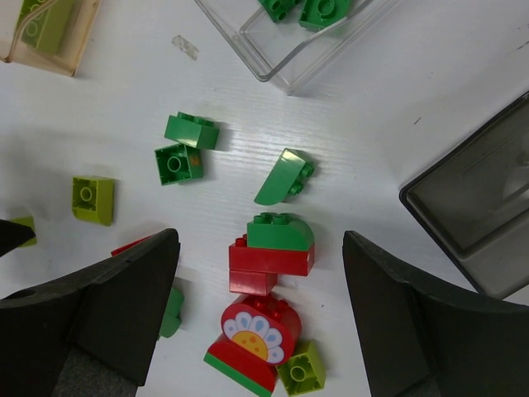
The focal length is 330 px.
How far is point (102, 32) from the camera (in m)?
0.31
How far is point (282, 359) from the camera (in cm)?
25.2
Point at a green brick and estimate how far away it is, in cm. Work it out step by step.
Position in the image: (92, 196)
Edges: (91, 222), (93, 177)
Size in the image = √((93 - 91)² + (222 - 177)²) = 45 px
Real size ≈ 4.3 cm
Distance = focal length × real size / size in the image = 330 × 4.3 / 45 = 31.5 cm
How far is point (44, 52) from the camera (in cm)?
28.9
